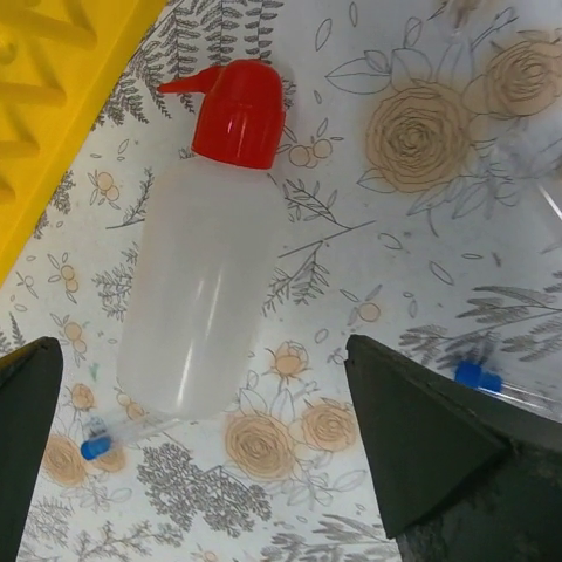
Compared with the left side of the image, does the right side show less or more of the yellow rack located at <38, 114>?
less
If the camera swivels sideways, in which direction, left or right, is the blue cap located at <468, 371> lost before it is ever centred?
left
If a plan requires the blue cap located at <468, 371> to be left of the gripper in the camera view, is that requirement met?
no
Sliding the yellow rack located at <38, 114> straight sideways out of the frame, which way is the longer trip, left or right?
right
